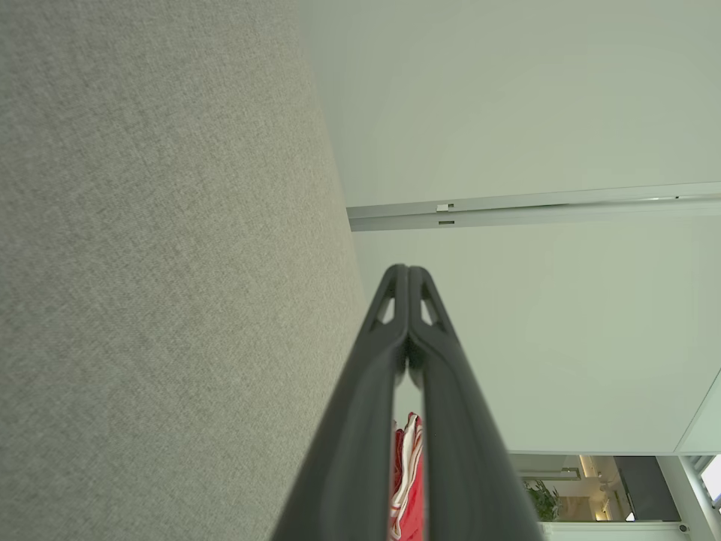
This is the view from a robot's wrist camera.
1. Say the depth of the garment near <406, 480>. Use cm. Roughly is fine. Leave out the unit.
50
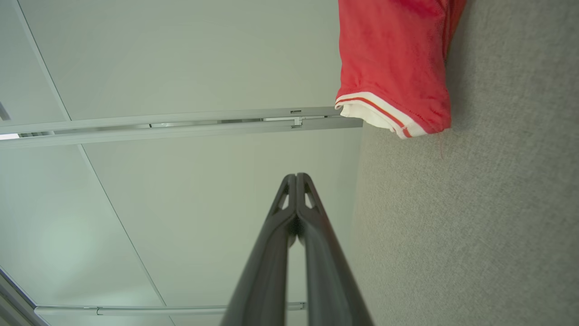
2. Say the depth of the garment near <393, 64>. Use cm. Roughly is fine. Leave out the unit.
15
